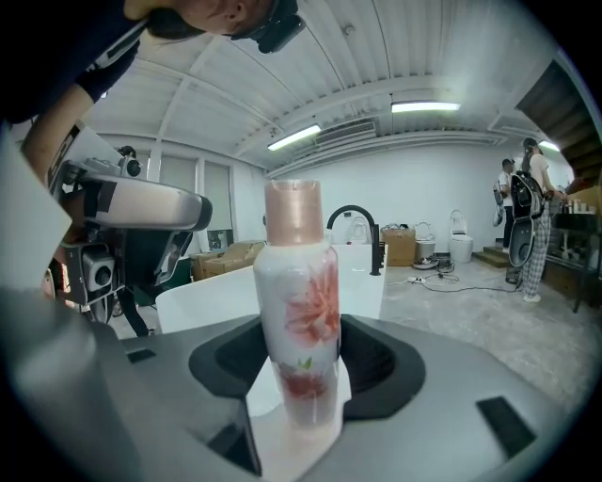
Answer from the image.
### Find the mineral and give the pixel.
No mineral in this image

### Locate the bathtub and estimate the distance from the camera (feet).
213,291, 1.7 ft

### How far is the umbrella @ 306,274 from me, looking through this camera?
No umbrella visible

